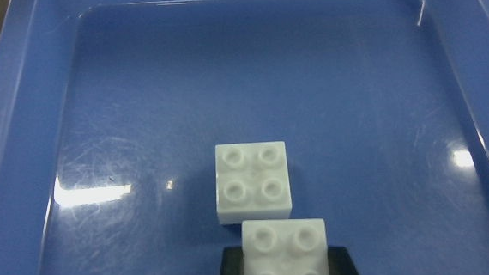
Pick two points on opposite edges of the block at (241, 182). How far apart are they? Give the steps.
True span ≈ 3.2 cm
Edges: (216, 184), (289, 180)
Span in pixels = √((289 - 216)² + (184 - 180)²) = 73 px
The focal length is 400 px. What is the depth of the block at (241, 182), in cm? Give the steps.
Depth = focal length × true span / span in pixels = 400 × 3.2 / 73 = 17.5 cm
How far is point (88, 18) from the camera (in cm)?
24.5
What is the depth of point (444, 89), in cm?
22.3
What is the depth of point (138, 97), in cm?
21.8
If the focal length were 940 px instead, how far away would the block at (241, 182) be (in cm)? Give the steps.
Depth = focal length × true span / span in pixels = 940 × 3.2 / 73 = 41.2 cm
